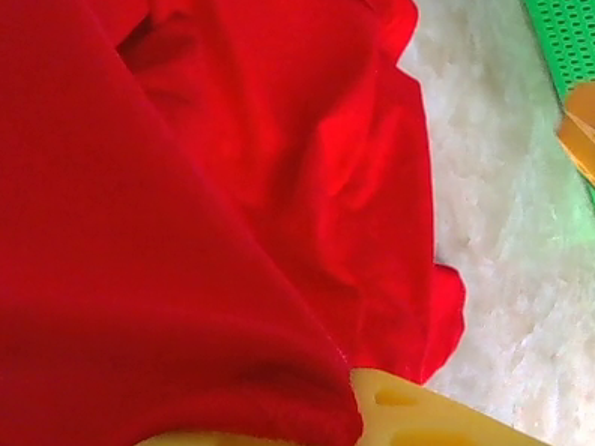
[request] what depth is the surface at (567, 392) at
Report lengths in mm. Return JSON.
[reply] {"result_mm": 514}
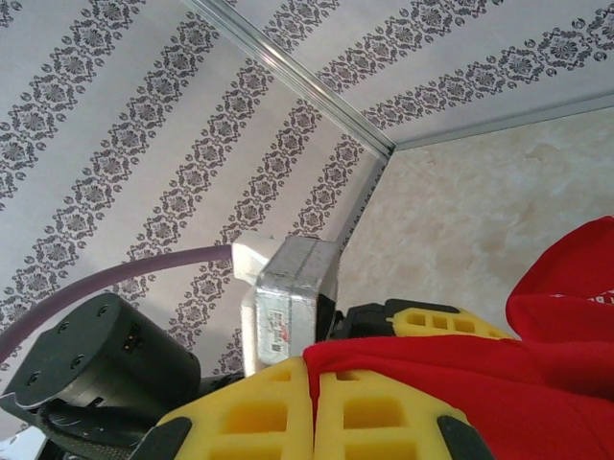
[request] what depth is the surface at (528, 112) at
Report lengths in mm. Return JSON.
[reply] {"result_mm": 595}
